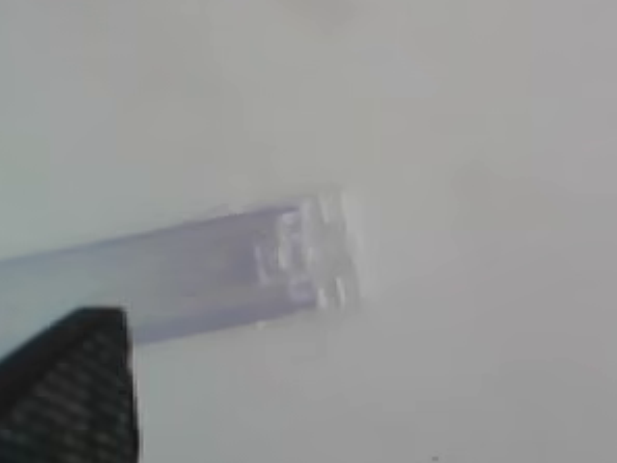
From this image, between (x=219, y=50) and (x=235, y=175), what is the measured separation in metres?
0.040

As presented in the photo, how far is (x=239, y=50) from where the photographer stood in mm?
326

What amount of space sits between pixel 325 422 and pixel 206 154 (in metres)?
0.092

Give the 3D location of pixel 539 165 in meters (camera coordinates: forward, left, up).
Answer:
(0.310, -0.072, 0.021)

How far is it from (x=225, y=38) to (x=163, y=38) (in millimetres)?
20

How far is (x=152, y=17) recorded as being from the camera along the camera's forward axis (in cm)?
33.0

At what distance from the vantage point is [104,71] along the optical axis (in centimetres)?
33.3

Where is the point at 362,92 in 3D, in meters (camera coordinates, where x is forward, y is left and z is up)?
(0.320, -0.017, 0.044)

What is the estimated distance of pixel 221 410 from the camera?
1.076 feet

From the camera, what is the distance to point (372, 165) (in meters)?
0.319

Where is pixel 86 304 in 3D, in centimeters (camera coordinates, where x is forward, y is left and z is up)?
(33.4, 6.8, -2.2)

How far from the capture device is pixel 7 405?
9.9 centimetres

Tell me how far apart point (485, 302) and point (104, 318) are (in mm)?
210

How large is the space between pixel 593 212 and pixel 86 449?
0.225m

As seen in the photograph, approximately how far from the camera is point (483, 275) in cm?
31.4

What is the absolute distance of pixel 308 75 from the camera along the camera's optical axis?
0.323 metres

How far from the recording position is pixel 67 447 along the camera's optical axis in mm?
109
